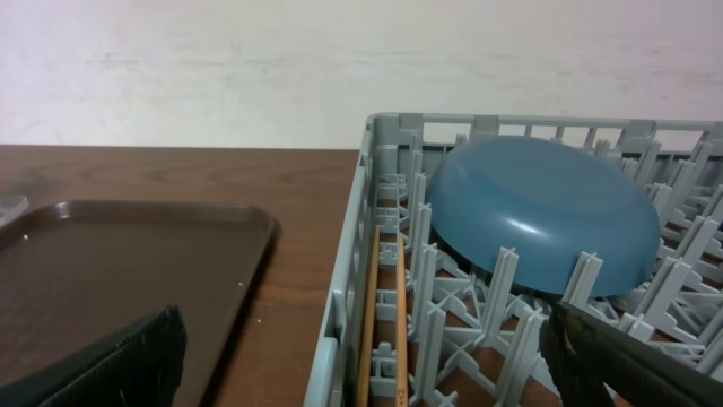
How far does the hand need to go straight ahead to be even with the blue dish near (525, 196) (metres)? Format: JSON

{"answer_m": 0.186}

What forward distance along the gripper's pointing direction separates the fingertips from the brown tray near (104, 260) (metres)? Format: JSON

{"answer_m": 0.238}

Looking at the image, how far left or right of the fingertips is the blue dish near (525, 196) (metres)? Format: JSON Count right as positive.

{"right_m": 0.128}

